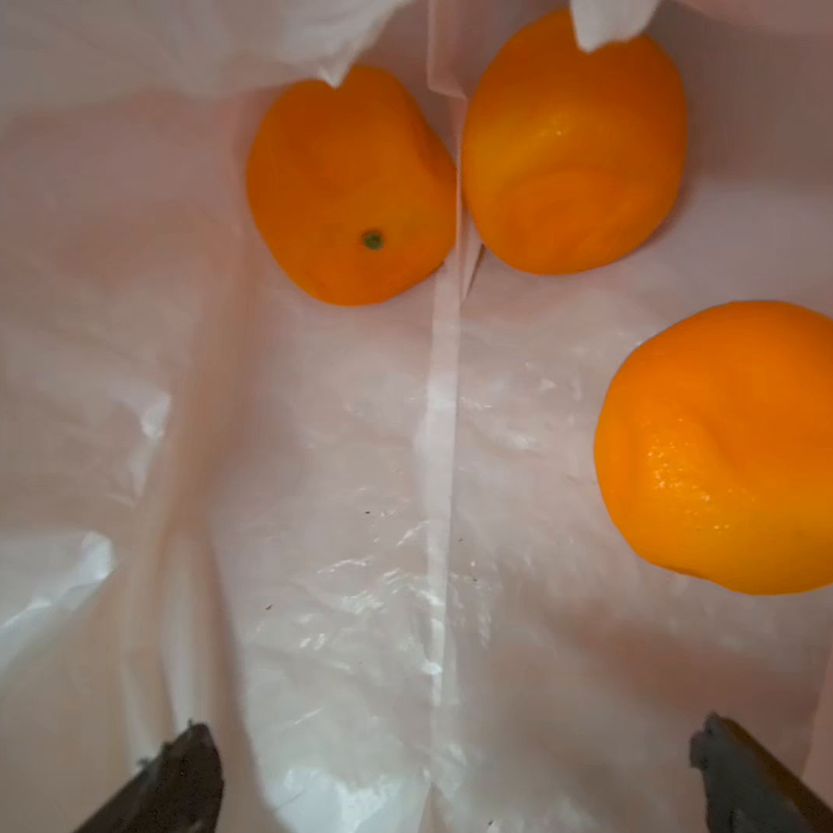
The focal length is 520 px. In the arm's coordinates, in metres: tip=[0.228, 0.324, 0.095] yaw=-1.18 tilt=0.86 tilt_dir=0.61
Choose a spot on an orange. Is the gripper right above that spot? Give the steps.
Orange: pixel (750, 451)
Going straight down, the gripper lands at: (515, 711)
Offset right in the picture ≈ 0.067 m
Offset up in the picture ≈ 0.059 m
Picture right, in the arm's axes = (cos(yaw), sin(yaw)) = (cos(-1.18), sin(-1.18)) = (0.381, -0.925)
Picture up, in the arm's axes = (-sin(yaw), cos(yaw)) = (0.925, 0.381)
Move = offset right × picture right + offset up × picture up = 0.067 × (0.381, -0.925) + 0.059 × (0.925, 0.381) = (0.080, -0.039) m
Goal = tip + move = (0.228, 0.324) + (0.080, -0.039) = (0.308, 0.285) m
Length of the move = √(0.080² + (-0.039)²) = 0.089 m
Lined up (within 0.02 m)? 0.089 ≥ 0.02, so no
